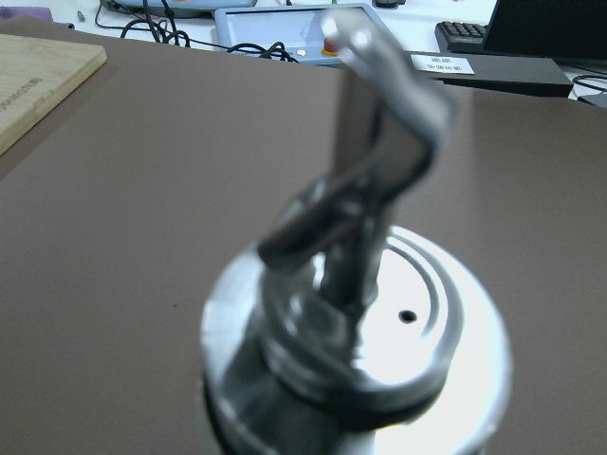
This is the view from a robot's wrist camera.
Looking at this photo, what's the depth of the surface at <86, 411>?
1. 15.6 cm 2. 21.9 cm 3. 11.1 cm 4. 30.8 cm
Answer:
2.
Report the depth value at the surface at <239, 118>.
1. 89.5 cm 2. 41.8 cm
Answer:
2.
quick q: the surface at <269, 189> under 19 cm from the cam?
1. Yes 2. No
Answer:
2.
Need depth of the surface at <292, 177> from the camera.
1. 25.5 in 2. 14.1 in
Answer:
2.
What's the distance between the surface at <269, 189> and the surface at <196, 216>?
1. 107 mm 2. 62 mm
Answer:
2.
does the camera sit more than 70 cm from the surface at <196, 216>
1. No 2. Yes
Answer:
1.
